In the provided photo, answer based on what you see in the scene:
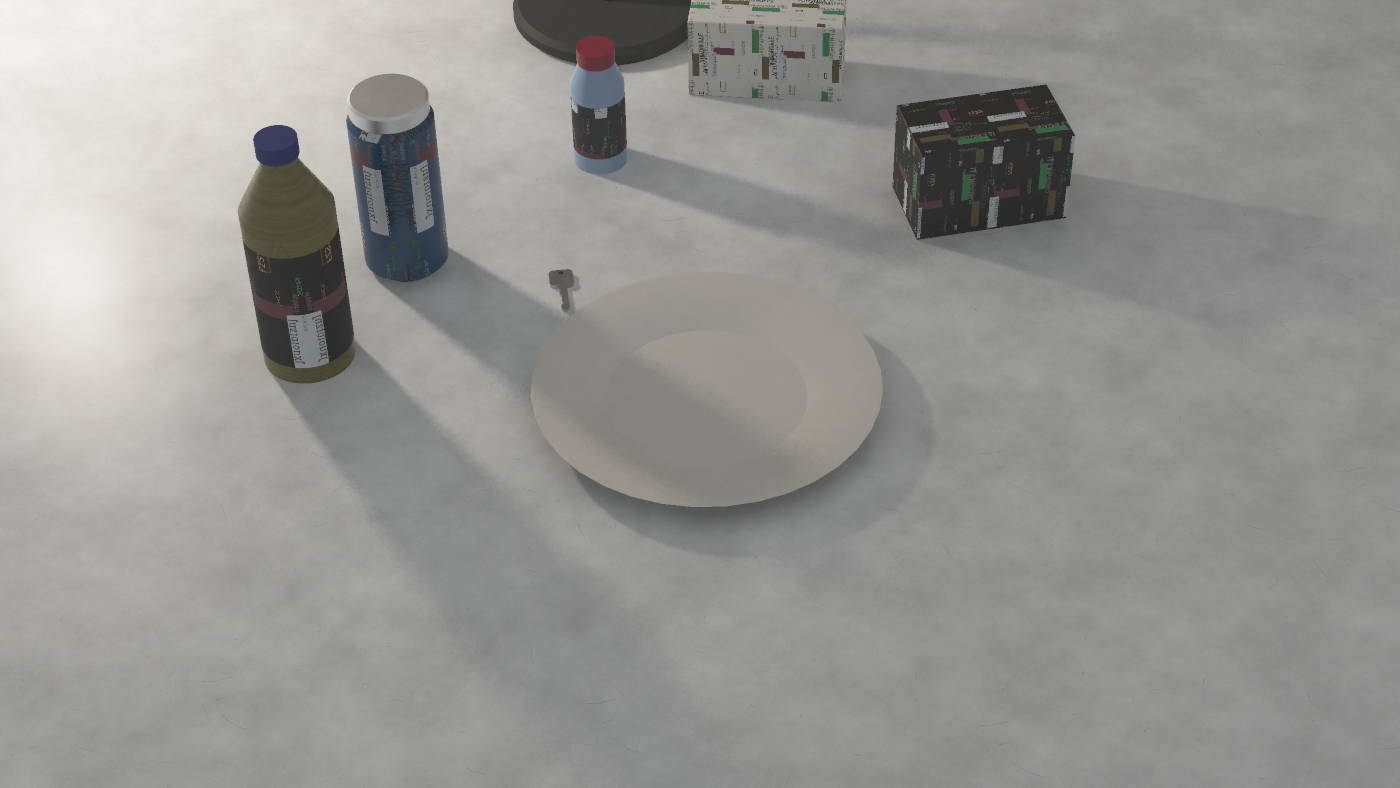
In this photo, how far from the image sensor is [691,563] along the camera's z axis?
5.276ft

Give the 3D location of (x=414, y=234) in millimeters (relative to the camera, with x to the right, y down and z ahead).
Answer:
(-213, -119, 1796)

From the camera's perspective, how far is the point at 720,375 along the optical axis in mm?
1741

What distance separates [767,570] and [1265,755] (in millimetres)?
342

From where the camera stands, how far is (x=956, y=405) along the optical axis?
1720mm

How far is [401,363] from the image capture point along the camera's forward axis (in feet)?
5.780

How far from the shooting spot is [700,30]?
1963mm

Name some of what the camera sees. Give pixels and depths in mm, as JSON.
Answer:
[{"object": "key", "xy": [562, 284], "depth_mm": 1821}, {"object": "plate", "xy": [706, 389], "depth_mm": 1730}]

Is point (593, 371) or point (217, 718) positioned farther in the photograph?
point (593, 371)

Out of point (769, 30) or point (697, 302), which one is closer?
point (697, 302)

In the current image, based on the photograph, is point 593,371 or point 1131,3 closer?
point 593,371

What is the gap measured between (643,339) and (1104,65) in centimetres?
52.0

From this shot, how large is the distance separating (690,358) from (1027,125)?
1.055ft

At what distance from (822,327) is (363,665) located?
0.437 m

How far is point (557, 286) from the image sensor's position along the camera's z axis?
5.974ft

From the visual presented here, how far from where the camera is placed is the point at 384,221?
70.31 inches

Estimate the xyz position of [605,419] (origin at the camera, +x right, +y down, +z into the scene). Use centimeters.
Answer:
(-6.7, 1.8, 170.6)

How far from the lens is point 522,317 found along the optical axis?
5.900 feet
